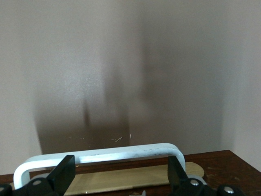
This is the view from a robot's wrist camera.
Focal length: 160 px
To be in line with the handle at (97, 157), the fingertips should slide 2.2 cm to the left.
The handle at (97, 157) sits 15.1 cm from the camera.
